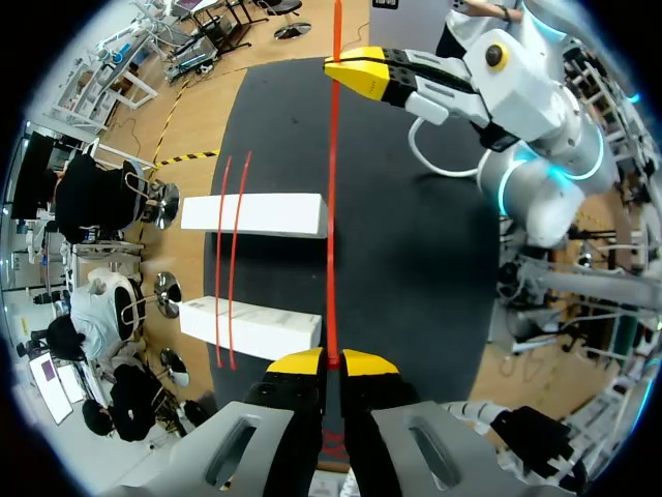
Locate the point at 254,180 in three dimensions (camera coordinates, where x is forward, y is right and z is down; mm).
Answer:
(450, -182, -168)

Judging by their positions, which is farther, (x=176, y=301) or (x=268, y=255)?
(x=176, y=301)

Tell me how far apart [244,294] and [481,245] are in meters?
0.54

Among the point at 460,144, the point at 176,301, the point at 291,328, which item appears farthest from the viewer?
the point at 176,301

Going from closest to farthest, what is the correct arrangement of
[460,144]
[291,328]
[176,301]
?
[291,328], [460,144], [176,301]

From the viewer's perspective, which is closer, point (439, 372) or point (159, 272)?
point (439, 372)

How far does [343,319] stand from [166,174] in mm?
1904

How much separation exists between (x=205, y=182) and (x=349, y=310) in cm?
144.2

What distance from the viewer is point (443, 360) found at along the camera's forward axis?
0.41 metres

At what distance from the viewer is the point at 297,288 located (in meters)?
0.44

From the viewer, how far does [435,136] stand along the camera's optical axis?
1.367ft

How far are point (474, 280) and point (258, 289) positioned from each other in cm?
47.3

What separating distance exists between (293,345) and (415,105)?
0.35 m

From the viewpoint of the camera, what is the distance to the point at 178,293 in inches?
52.48

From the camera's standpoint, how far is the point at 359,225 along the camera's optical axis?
432mm

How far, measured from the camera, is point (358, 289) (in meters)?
0.43

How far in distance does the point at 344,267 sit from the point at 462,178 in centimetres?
33.3

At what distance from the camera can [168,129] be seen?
4.472ft

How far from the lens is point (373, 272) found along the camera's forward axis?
0.43 metres

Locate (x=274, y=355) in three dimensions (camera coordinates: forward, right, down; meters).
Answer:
(0.332, -0.103, 0.168)

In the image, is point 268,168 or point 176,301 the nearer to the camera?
point 268,168

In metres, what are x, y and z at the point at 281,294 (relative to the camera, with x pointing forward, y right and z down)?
(0.445, -0.113, 0.082)

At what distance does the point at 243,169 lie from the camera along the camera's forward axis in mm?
453
